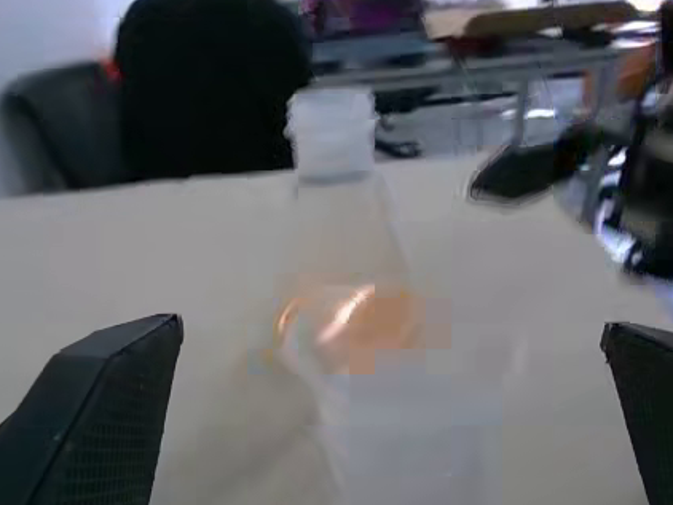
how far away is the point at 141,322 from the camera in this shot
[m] Its depth is about 0.092 m.
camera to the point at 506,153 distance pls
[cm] The camera is 28.5 cm from the point at 506,153.
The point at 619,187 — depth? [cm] It's about 28.4 cm away.
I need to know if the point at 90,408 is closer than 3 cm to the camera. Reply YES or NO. NO
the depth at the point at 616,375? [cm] 9.7 cm from the camera.
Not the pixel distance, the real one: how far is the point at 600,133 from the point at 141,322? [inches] About 10.0 in apart.
